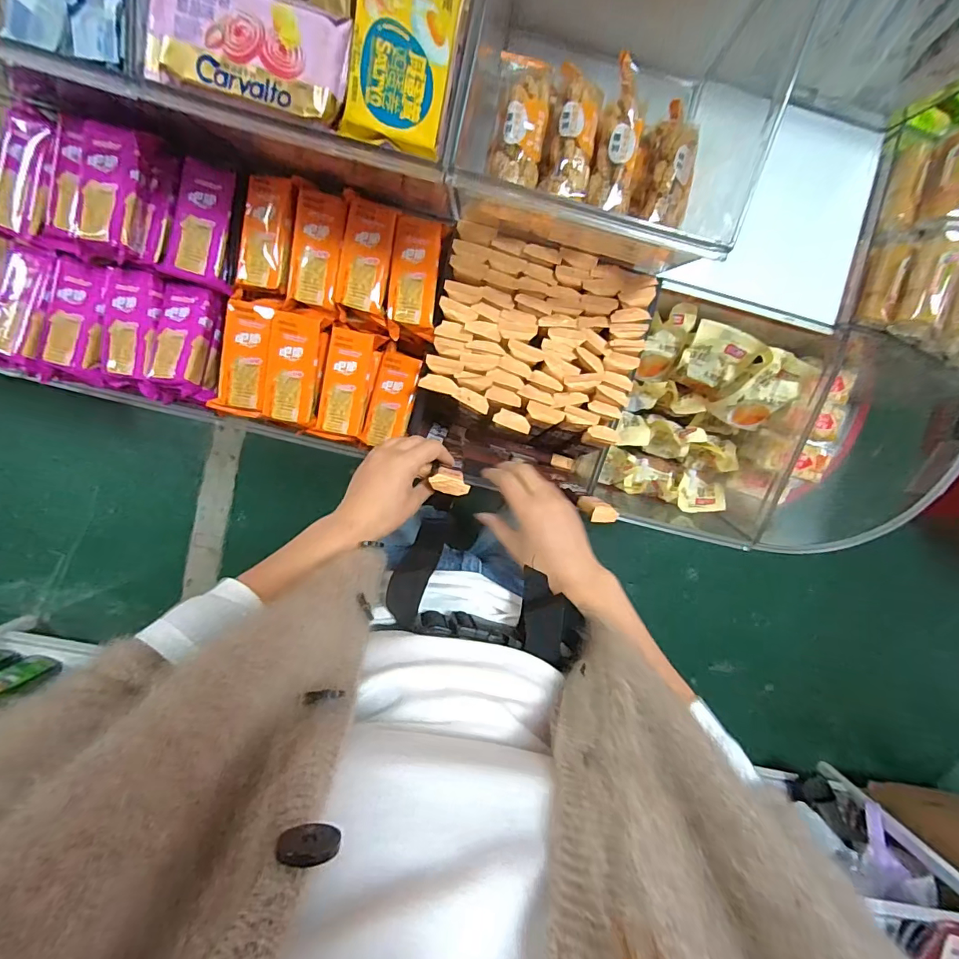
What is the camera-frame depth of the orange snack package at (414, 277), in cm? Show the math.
Edges: (422, 218), (409, 332)
Actual span across the line of sight ≈ 12.9 cm
Span in the image = √((422 - 409)² + (332 - 218)²) = 115 px
Focal length ≈ 460 px
Distance from the camera = focal length × actual span / span in the image = 460 × 12.9 / 115 = 51.6 cm
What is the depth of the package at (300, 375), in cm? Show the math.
Edges: (304, 308), (282, 424)
Actual span across the line of sight ≈ 13.3 cm
Span in the image = √((304 - 282)² + (424 - 308)²) = 118 px
Distance from the camera = focal length × actual span / span in the image = 460 × 13.3 / 118 = 51.8 cm
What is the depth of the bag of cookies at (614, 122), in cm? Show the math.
Edges: (632, 59), (604, 211)
Actual span across the line of sight ≈ 15.5 cm
Span in the image = √((632 - 604)² + (211 - 59)²) = 155 px
Distance from the camera = focal length × actual span / span in the image = 460 × 15.5 / 155 = 46.0 cm
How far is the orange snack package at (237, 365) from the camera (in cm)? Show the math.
Edges: (248, 300), (232, 415)
Actual span across the line of sight ≈ 12.8 cm
Span in the image = √((248 - 232)² + (415 - 300)²) = 116 px
Distance from the camera = focal length × actual span / span in the image = 460 × 12.8 / 116 = 50.8 cm
